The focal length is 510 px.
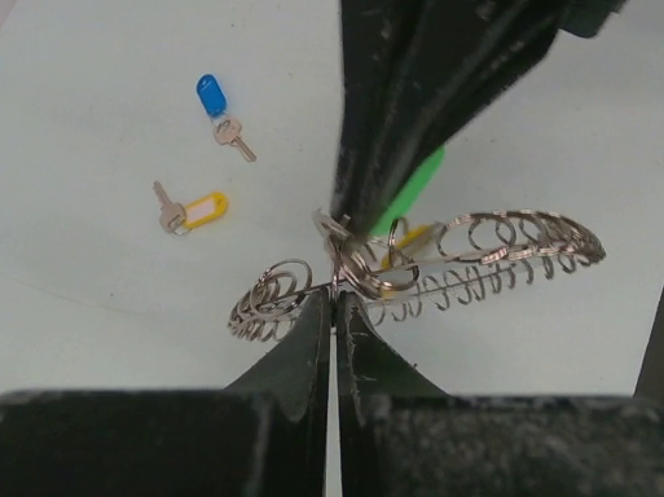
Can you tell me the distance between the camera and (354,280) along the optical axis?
5.92 inches

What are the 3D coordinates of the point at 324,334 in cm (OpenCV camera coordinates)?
(-0.2, 1.9, 11.1)

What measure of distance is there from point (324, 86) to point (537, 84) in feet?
0.574

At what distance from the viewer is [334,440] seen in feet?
0.274

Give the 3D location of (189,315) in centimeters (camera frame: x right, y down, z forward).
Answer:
(-11.6, 5.5, 41.5)

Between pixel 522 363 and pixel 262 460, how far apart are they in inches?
13.14

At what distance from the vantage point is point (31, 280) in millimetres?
470

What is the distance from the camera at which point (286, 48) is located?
1.511 feet

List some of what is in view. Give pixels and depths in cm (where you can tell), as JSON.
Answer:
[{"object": "green tag", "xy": [421, 185]}, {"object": "keyring", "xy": [489, 246]}, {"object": "blue-tag key", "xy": [212, 99], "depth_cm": 45.8}, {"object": "yellow-tag key", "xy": [199, 210], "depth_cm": 43.2}]

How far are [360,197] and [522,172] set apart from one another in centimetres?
27.0

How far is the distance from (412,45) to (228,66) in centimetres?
40.4

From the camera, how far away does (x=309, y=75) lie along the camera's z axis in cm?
44.5

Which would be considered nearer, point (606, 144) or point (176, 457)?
point (176, 457)

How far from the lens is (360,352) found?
9.9cm

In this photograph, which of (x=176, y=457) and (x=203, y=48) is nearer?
(x=176, y=457)

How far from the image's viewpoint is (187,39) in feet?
1.629

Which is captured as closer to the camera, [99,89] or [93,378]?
[93,378]

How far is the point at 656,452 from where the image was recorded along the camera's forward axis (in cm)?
3.2
